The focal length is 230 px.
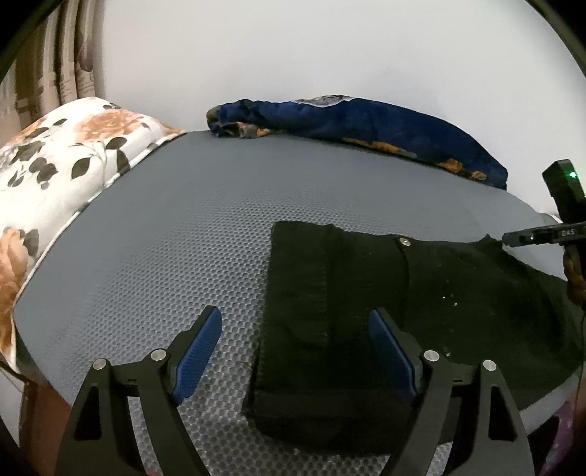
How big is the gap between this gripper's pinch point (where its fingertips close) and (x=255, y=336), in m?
0.057

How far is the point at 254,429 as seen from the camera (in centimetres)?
11.4

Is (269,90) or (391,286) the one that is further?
(269,90)

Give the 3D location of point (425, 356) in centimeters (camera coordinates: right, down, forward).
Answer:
(4.9, 4.1, 6.8)

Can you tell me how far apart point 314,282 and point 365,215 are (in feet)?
0.557

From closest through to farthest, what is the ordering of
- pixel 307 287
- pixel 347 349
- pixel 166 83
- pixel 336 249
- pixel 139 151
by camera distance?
pixel 347 349 < pixel 307 287 < pixel 336 249 < pixel 139 151 < pixel 166 83

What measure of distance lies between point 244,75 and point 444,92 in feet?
1.753

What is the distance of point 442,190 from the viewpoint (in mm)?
368

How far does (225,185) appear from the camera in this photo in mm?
315

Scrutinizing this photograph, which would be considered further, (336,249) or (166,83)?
(166,83)

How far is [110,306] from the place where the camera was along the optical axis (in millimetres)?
165

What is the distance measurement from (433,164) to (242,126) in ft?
1.525

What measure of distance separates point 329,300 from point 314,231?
0.194ft

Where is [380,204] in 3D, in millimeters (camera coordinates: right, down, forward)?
(125, -63, 306)

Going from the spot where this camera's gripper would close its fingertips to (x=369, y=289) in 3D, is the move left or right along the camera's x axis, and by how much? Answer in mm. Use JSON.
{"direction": "right", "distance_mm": 55}

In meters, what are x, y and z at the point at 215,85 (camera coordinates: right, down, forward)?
(-0.220, -0.456, 0.489)

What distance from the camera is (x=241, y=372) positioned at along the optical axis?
143 millimetres

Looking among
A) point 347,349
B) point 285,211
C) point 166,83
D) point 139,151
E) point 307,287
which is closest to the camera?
point 347,349

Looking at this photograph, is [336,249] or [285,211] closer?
[336,249]

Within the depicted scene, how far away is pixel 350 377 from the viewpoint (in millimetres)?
112

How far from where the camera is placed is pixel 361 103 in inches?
16.11

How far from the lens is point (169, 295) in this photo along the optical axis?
0.183 meters

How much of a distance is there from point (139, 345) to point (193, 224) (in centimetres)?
15.4

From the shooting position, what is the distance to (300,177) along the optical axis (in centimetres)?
34.1

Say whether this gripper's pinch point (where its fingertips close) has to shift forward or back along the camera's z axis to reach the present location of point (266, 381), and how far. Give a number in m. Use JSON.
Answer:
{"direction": "back", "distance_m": 0.028}

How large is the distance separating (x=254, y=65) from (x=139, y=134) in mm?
336

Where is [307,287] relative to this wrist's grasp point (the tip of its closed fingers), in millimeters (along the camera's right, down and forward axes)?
(9, -9, 17)
